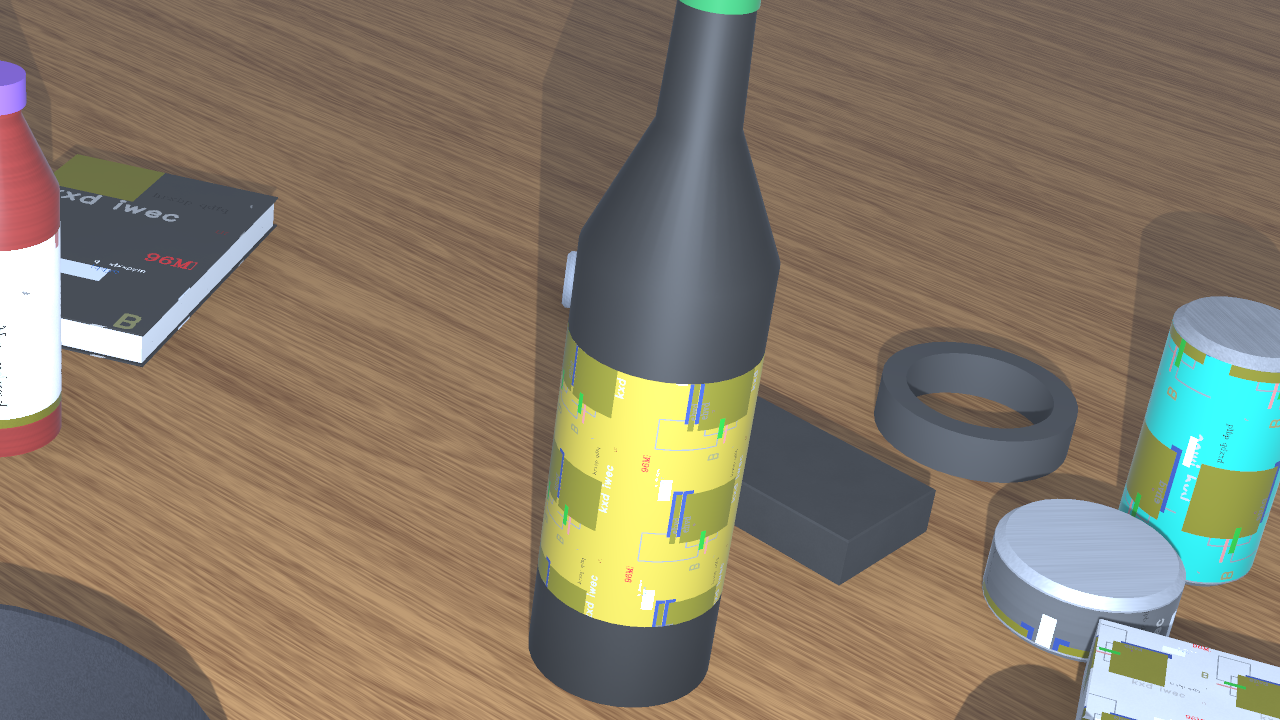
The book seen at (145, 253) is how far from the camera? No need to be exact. approximately 1073 millimetres
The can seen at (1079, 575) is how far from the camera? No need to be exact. approximately 886 millimetres
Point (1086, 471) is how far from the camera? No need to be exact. approximately 1036 millimetres
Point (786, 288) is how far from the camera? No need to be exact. approximately 1175 millimetres
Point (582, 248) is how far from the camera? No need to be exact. approximately 756 millimetres
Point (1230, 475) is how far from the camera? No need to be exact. approximately 922 millimetres
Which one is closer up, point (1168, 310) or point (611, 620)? point (611, 620)
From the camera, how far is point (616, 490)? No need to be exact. approximately 776 millimetres
